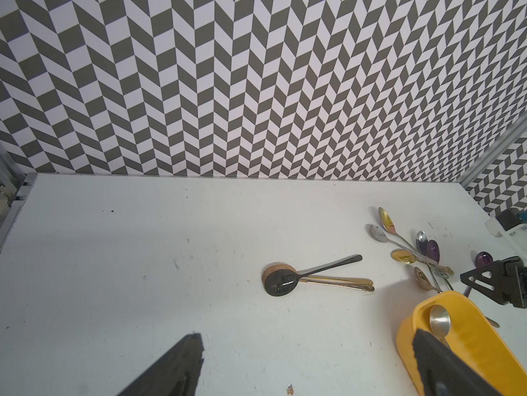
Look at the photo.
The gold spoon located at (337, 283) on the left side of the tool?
No.

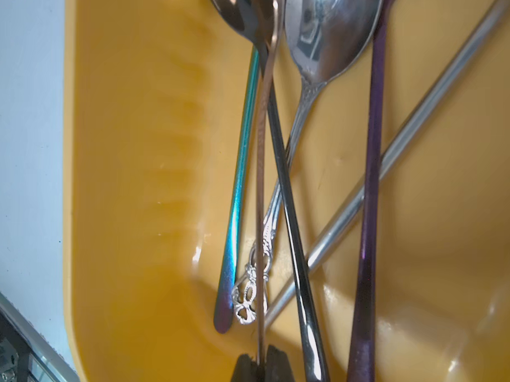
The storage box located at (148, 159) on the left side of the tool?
Yes.

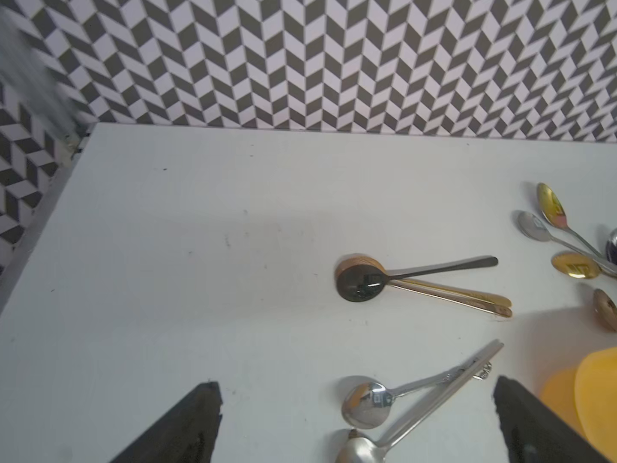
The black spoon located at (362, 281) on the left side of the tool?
No.

